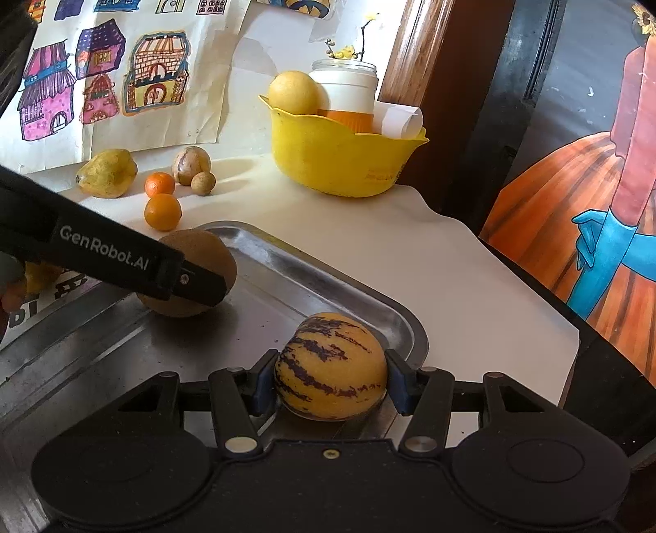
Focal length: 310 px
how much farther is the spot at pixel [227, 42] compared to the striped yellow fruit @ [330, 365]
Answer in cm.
17.4

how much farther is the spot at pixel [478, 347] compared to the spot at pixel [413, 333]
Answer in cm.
3.1

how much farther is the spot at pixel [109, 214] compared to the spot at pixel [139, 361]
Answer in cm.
9.7

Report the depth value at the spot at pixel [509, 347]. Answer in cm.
23.6

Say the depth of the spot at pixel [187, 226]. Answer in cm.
26.2

